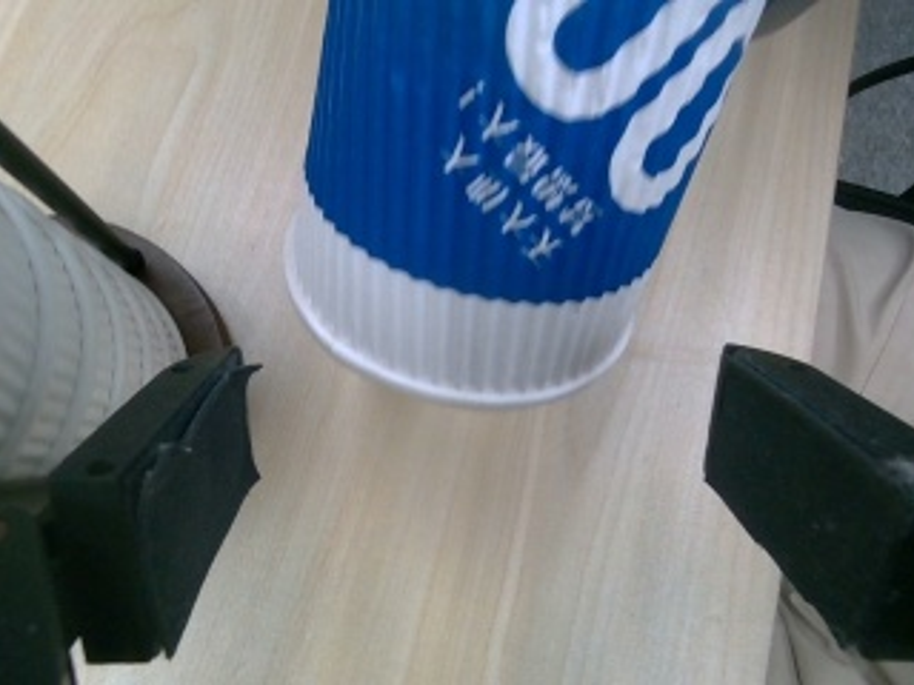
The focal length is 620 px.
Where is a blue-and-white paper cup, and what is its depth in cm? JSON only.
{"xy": [515, 121], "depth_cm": 7.8}
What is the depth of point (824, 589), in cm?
6.5
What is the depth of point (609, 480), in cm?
19.6
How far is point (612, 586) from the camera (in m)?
0.189
